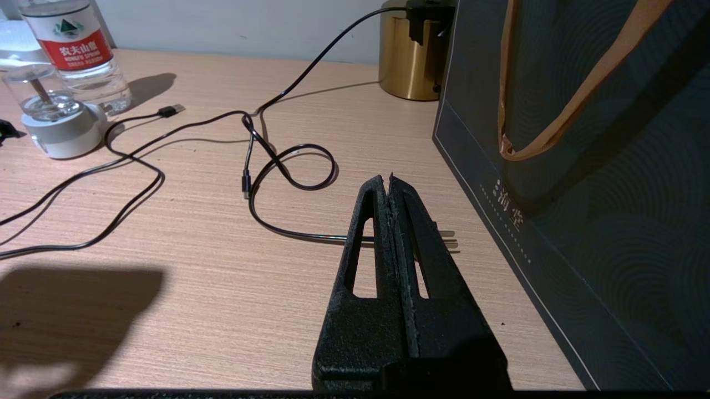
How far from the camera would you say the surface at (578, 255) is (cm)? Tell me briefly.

The surface at (578, 255) appears at a camera distance of 21.9 cm.

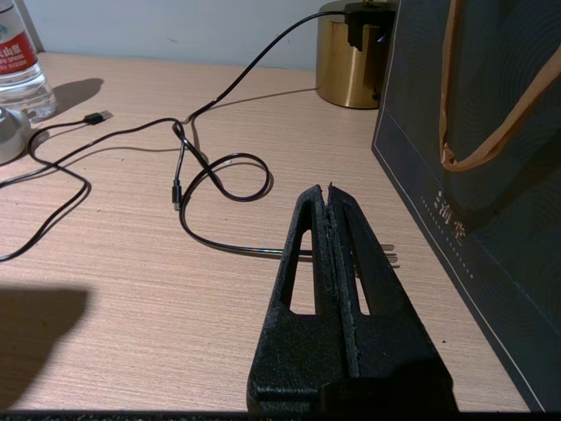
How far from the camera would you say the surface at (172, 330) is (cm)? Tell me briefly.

The surface at (172, 330) appears at a camera distance of 27.0 cm.

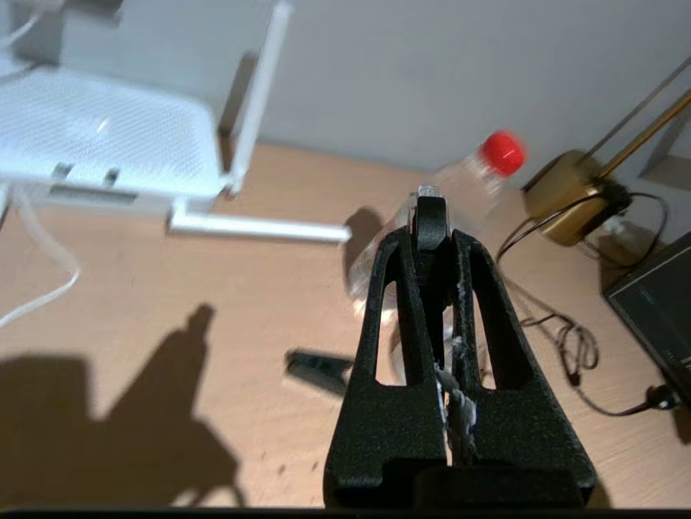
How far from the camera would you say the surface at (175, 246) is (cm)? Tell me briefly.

The surface at (175, 246) appears at a camera distance of 42.7 cm.

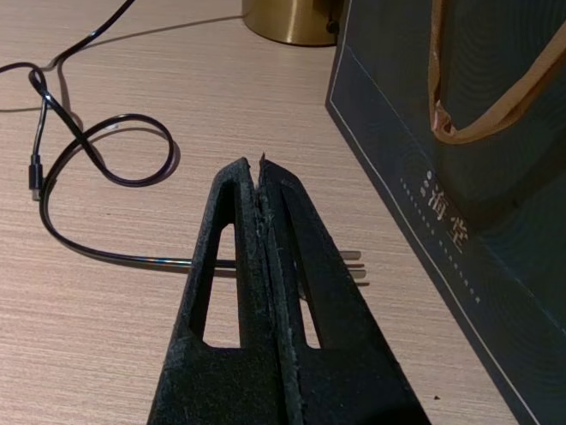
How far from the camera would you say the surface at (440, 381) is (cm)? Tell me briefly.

The surface at (440, 381) appears at a camera distance of 28.1 cm.

